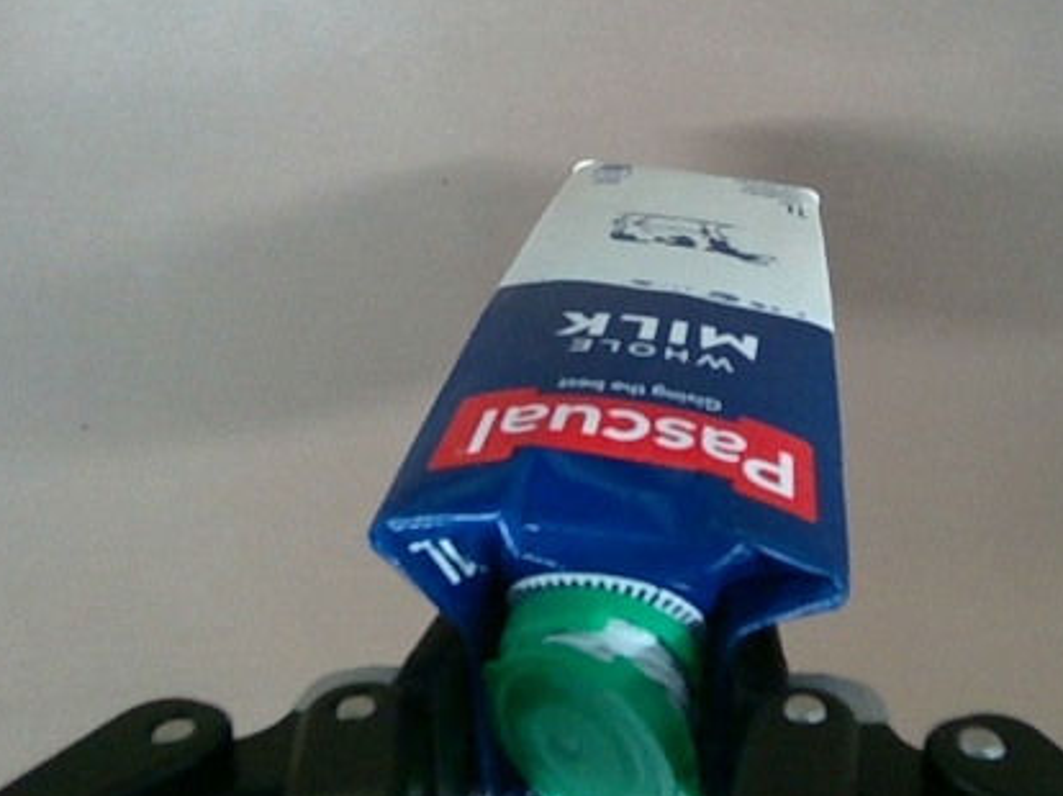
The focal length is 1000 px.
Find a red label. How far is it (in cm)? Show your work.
Position in the image: (753, 455)
Edge pixels: (452, 423), (811, 473)
Apparent span = √((811 − 452)² + (473 − 423)²) = 362 px
Physical span ≈ 5.4 cm
Depth = focal length × physical span ÷ apparent span = 1000 × 5.4 ÷ 362 = 14.9 cm
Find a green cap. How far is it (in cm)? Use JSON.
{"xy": [594, 727], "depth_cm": 12.3}
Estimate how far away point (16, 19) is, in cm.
39.6
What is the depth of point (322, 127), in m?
0.412
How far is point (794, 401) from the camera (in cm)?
16.1
